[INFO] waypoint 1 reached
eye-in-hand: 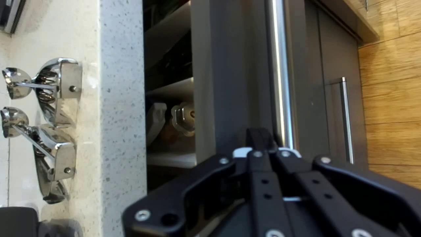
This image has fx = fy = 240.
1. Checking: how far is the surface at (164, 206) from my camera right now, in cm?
9.0
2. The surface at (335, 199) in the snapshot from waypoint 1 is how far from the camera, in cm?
8.7
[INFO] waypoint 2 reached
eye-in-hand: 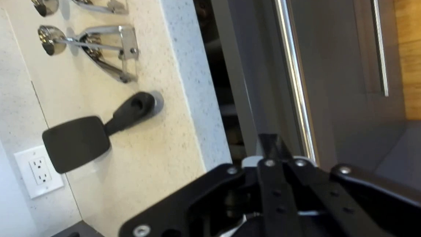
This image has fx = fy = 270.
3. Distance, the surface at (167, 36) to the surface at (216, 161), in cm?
12.7
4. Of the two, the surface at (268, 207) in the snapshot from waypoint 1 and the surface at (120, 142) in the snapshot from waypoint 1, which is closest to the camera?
surface at (268, 207) in the snapshot from waypoint 1
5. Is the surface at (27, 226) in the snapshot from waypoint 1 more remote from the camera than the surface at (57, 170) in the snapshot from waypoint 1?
Yes
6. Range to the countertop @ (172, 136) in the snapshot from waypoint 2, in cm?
28.2
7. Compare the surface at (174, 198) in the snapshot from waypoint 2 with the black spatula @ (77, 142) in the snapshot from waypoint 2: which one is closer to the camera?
surface at (174, 198) in the snapshot from waypoint 2
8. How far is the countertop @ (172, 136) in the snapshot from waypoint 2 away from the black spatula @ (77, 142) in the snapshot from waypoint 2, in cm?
21.2
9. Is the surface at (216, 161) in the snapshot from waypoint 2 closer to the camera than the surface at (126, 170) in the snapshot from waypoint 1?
No
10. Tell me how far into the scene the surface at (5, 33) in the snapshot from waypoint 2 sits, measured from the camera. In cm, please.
69.4
